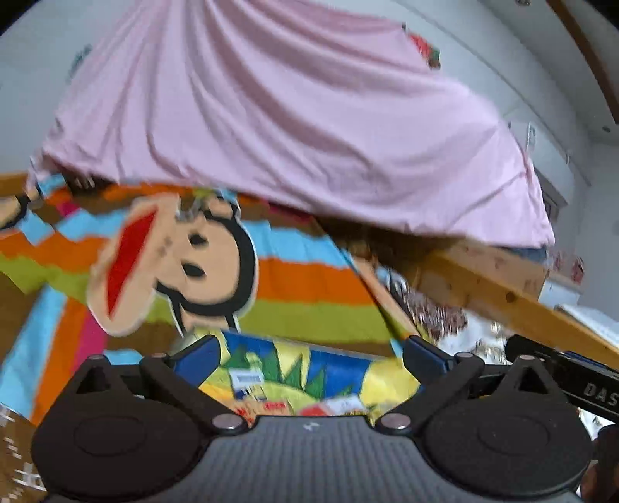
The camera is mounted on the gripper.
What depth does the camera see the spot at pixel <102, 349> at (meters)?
~0.29 meters
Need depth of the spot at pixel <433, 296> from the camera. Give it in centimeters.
~73 centimeters
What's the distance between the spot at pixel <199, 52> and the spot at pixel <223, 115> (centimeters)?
~25 centimeters
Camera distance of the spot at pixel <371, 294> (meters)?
~0.57 meters
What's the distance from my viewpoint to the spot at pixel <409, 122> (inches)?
~25 inches
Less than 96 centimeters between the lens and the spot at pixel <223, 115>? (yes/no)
yes
